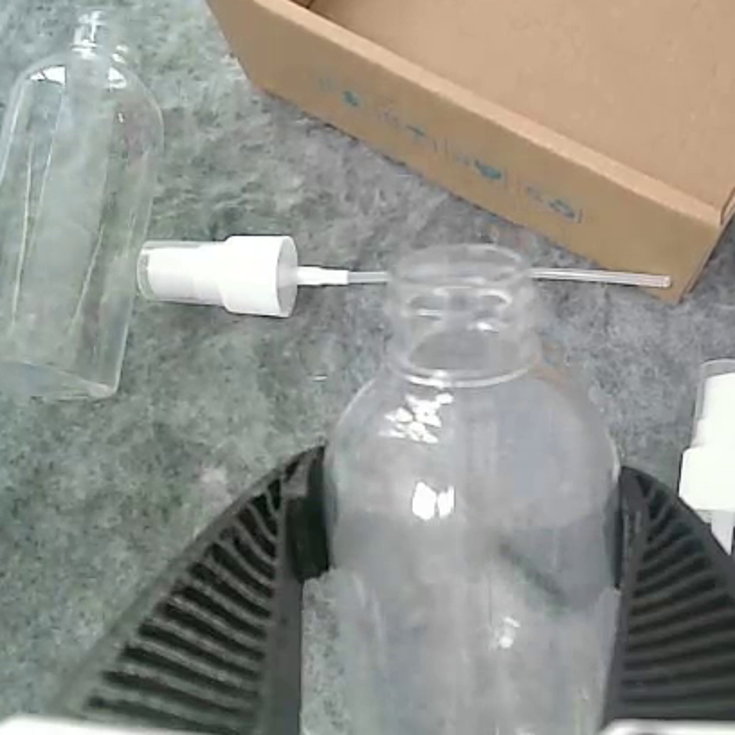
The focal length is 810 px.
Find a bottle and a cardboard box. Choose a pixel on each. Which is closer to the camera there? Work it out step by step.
Bottle: pixel (474, 462), depth: about 11.4 cm
Cardboard box: pixel (602, 96), depth: about 26.3 cm
Comparison: 11.4 < 26.3
Closer: bottle
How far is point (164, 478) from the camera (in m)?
0.23
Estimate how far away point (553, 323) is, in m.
0.24
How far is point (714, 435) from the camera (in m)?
0.22
